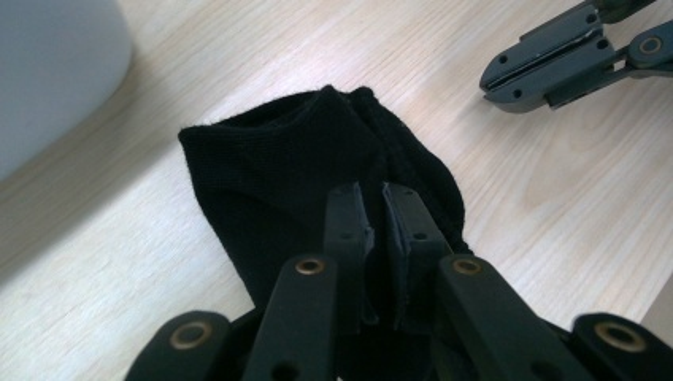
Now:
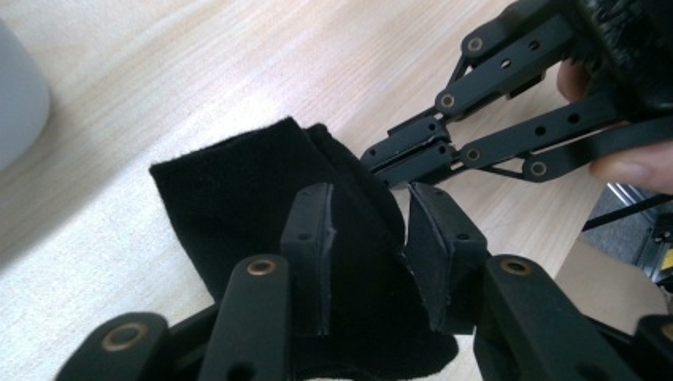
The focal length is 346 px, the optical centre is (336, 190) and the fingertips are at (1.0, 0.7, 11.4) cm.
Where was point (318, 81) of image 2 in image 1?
[400, 30]
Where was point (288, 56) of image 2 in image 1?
[367, 2]
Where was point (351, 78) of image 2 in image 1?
[436, 27]
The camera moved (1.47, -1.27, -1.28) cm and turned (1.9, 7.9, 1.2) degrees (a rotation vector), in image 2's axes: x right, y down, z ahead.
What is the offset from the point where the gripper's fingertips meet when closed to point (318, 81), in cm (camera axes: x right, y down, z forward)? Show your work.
In image 1: (400, 30)
Lens distortion: small
With the camera's turn undone = (400, 30) rotated by (-1.9, -7.9, -1.2) degrees = (348, 45)
Shift in y = 45 - 81 = -36 px
Pixels from centre = 45 - 190 = -145 px
Depth = (focal length · move down - pixels from centre · move ahead) / shift = (346 · (-1.27) - (-145) · (-1.28)) / (-36) = (-439.42 - 185.6) / (-36) = -625.02 / (-36) = 17.4 cm
Right of the camera = (x - centre x) · depth / focal length = (318 - 336) · 17.4 / 346 = -0.9 cm
Down from the camera = (y - centre y) · depth / focal length = (81 - 190) · 17.4 / 346 = -5.5 cm
Offset = (right, down, depth) - fingertips = (-0.9, -5.5, 17.4) - (1.0, 0.7, 11.4) = (-1.9, -6.2, 6.0) cm
Between the fingers? no
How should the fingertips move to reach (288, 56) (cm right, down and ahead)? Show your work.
In image 1: (367, 2)
Lens distortion: small
With the camera's turn undone = (367, 2) rotated by (-1.9, -7.9, -1.2) degrees = (315, 17)
Shift in y = 17 - 56 = -39 px
Pixels from centre = 17 - 190 = -173 px
Depth = (focal length · move down - pixels from centre · move ahead) / shift = (346 · (-1.27) - (-173) · (-1.28)) / (-39) = (-439.42 - 221.44) / (-39) = -660.86 / (-39) = 16.9 cm
Right of the camera = (x - centre x) · depth / focal length = (288 - 336) · 16.9 / 346 = -2.3 cm
Down from the camera = (y - centre y) · depth / focal length = (56 - 190) · 16.9 / 346 = -6.5 cm
Offset = (right, down, depth) - fingertips = (-2.3, -6.5, 16.9) - (1.0, 0.7, 11.4) = (-3.3, -7.2, 5.5) cm
Between the fingers? no
